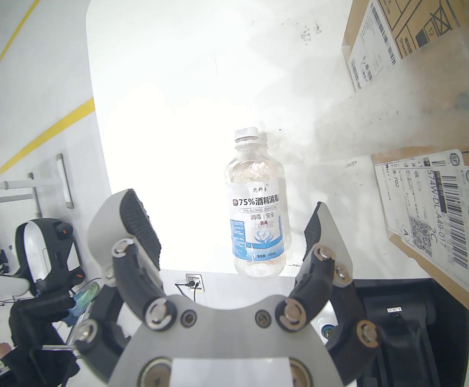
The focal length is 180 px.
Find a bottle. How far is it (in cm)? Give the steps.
Position in the image: (254, 177)
Opposite edges: (250, 126), (264, 277)
Size in pixels = sqrt((264 - 250)^2 + (277 - 126)^2) = 152 px
Actual size: about 17.4 cm
Distance from the camera = focal length * actual size / size in pixels = 180 * 17.4 / 152 = 20.6 cm
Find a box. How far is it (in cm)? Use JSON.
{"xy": [373, 30], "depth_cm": 12.2}
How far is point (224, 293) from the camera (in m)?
0.341
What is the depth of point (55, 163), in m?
1.432
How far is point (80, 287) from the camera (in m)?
1.493
